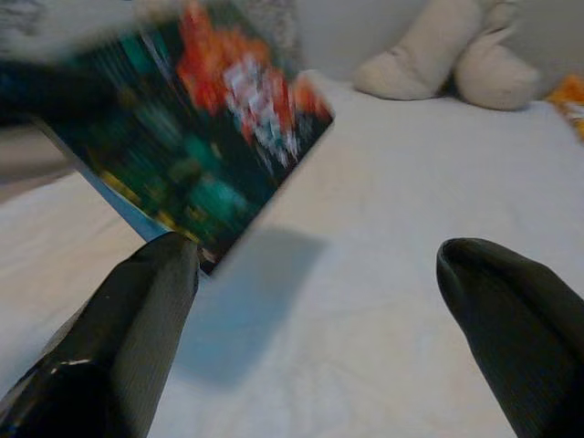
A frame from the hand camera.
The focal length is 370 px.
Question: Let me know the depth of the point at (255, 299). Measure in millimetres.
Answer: Around 365 millimetres

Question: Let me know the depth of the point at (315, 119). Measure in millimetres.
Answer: Around 328 millimetres

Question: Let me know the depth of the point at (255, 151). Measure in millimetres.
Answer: Around 281 millimetres

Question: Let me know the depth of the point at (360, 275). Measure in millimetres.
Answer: Around 399 millimetres

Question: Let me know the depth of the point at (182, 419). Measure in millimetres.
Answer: Around 268 millimetres

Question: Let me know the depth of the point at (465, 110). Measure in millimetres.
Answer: Around 888 millimetres

